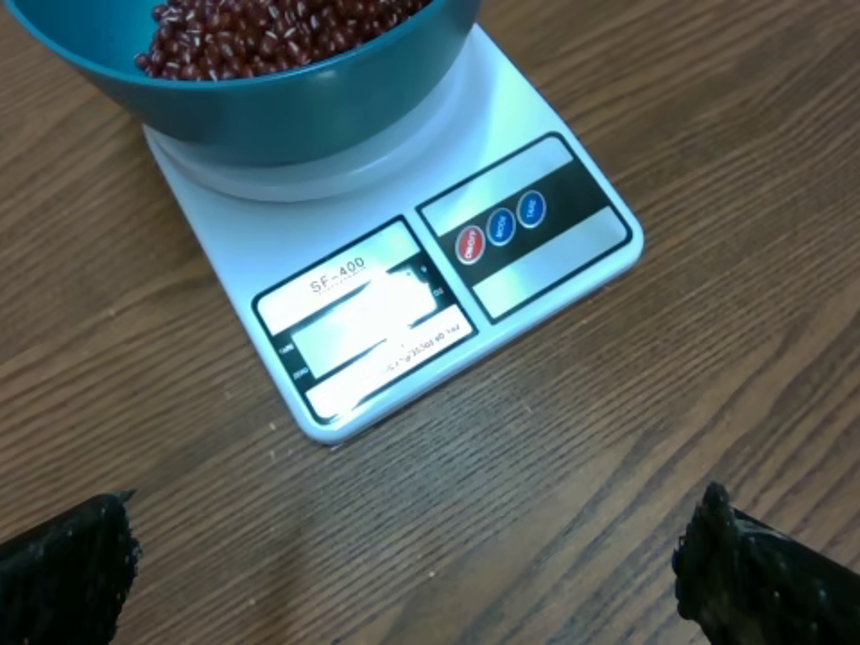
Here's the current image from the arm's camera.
Operator: In tool terms, how much left/right and up/down until the tool tip points at the blue bowl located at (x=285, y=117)?
Robot: left: 38 mm; up: 52 mm
Operator: Is the gripper going to be short of the blue bowl even after moving 80 mm in the direction it points? Write 1 for yes and 0 for no.
Robot: 1
Operator: Depth reading at the scale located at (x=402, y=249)?
Robot: 226 mm
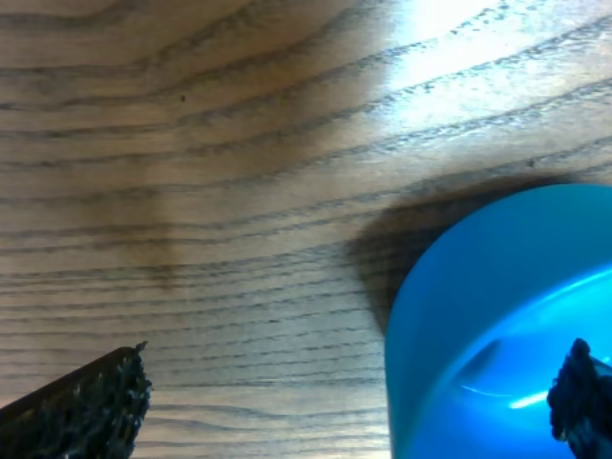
Operator: In tool terms, how much left/right and up/down until the tool tip points at the blue bowl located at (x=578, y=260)?
Robot: right: 34 mm; up: 38 mm
Operator: Depth reading at the blue bowl?
Robot: 64 mm
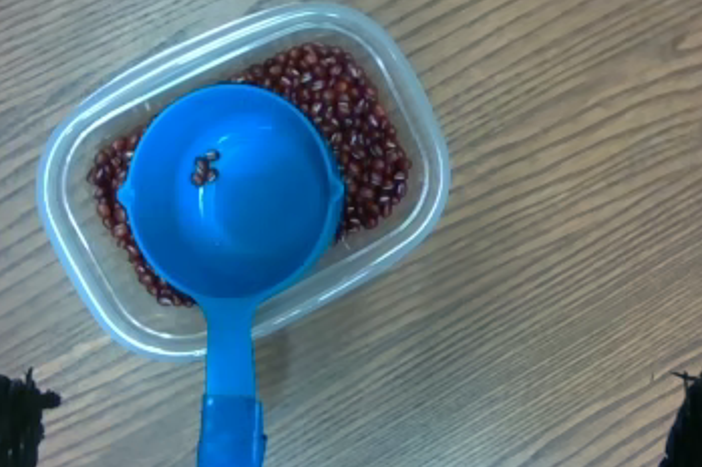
Operator: Depth reading at the blue scoop?
Robot: 282 mm
